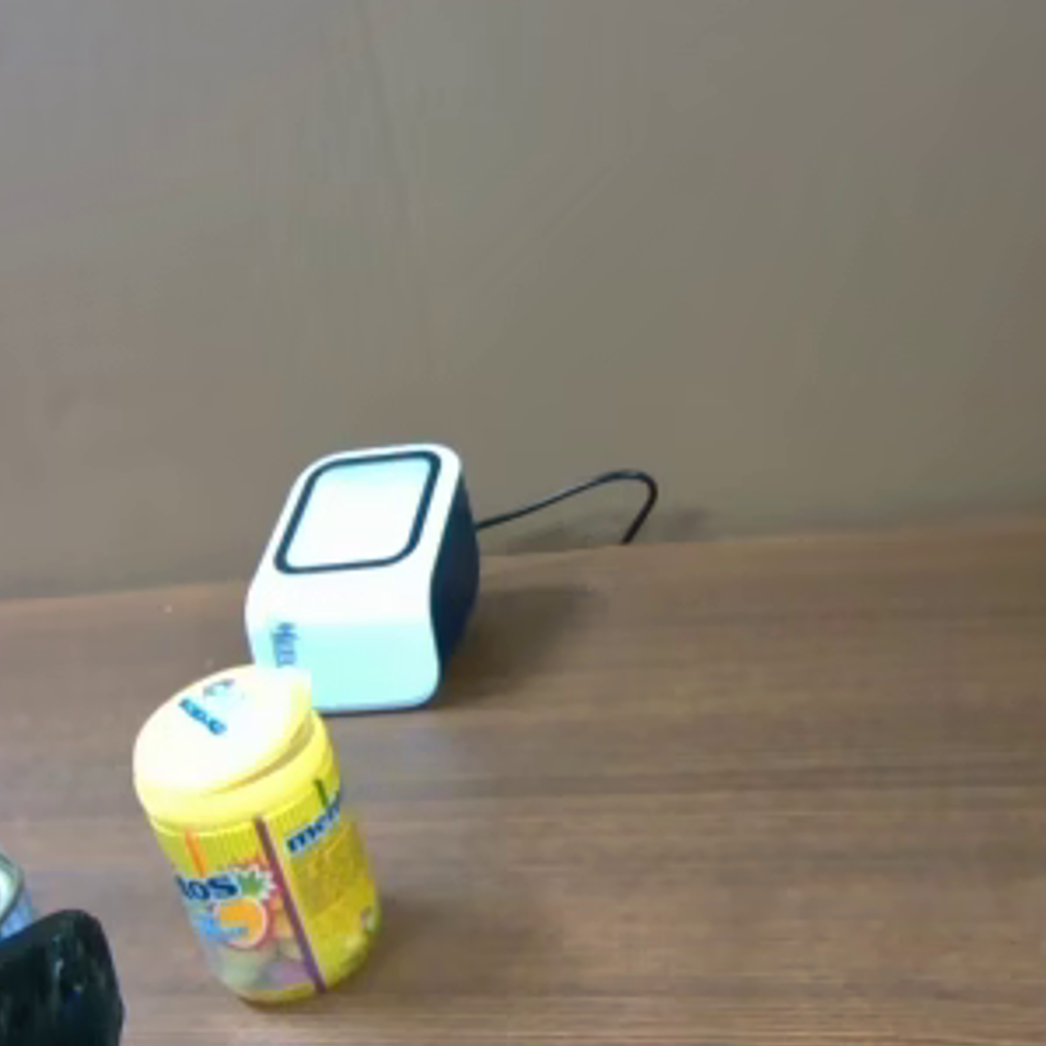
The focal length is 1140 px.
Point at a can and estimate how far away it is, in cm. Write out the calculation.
Location: (236, 767)
Edges: (200, 684), (321, 987)
Apparent size = √((321 − 200)² + (987 − 684)²) = 326 px
Physical size ≈ 10.2 cm
Depth = focal length × physical size / apparent size = 1140 × 10.2 / 326 = 35.7 cm
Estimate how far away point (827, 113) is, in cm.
54.8
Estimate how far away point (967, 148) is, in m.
0.547
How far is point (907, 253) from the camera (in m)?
0.573
